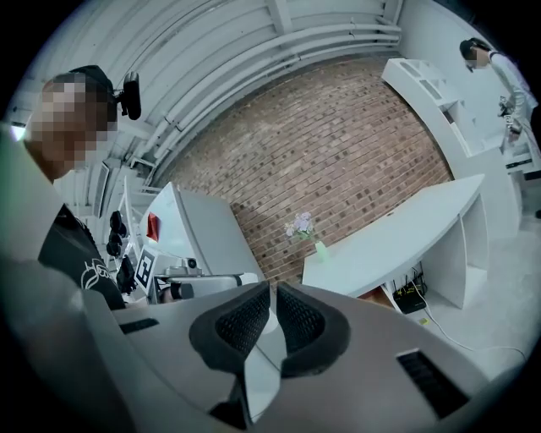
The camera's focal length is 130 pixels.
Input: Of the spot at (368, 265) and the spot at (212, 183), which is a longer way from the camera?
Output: the spot at (212, 183)
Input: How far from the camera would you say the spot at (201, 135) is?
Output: 1378 millimeters
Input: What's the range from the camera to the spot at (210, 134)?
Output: 1334 millimeters
